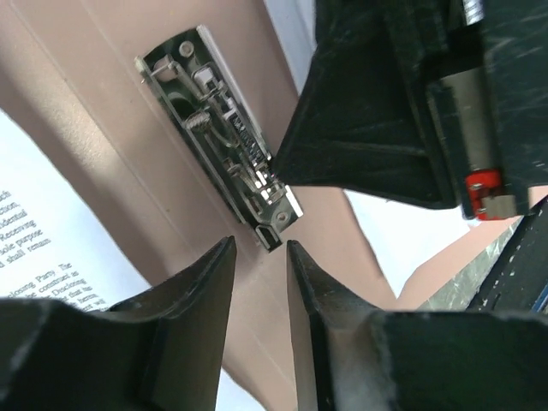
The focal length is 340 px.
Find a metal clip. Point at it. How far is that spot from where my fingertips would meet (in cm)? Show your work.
Where the fingertips would meet: pixel (259, 247), depth ≈ 14.9 cm
Metal clip: pixel (189, 77), depth ≈ 14.0 cm
Forward = object depth - fingertip depth = 14.0 - 14.9 = -0.9 cm
Right of the fingertips ≈ -2.9 cm
Down from the fingertips ≈ -7.2 cm
Distance = √(forward² + right² + down²) = √((-0.9)² + (-2.9)² + (-7.2)²) = 7.8 cm
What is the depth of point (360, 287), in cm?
20.2
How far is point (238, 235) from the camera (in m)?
0.165
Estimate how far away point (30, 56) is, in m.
0.120
